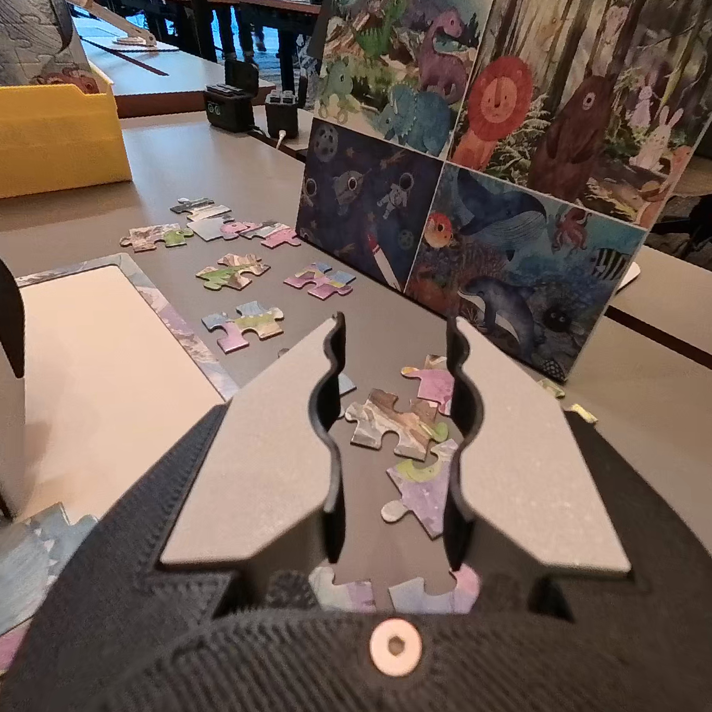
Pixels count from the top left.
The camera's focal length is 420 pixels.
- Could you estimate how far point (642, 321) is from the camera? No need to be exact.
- In camera coordinates, point (642, 321) has a depth of 34 centimeters.
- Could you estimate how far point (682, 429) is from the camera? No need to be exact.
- In camera coordinates, point (682, 429) has a depth of 25 centimeters.
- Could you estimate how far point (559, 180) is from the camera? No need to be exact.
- In camera coordinates, point (559, 180) has a depth of 26 centimeters.
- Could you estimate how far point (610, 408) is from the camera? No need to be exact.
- In camera coordinates, point (610, 408) has a depth of 27 centimeters.
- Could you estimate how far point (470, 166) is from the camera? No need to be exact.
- In camera coordinates, point (470, 166) has a depth of 30 centimeters.
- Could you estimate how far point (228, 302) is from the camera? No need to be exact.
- In camera coordinates, point (228, 302) has a depth of 36 centimeters.
